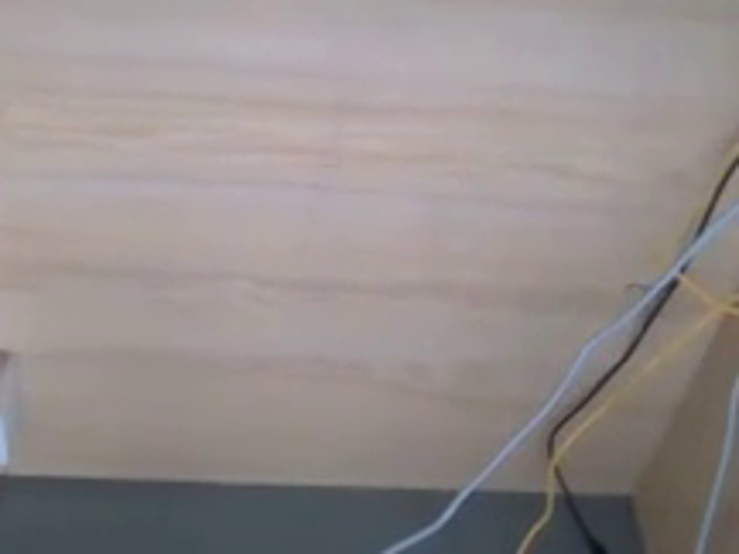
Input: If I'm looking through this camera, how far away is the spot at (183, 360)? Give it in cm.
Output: Approximately 114.7 centimeters.
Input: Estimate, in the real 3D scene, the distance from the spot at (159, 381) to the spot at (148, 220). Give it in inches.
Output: Roughly 8.4 inches in a straight line.
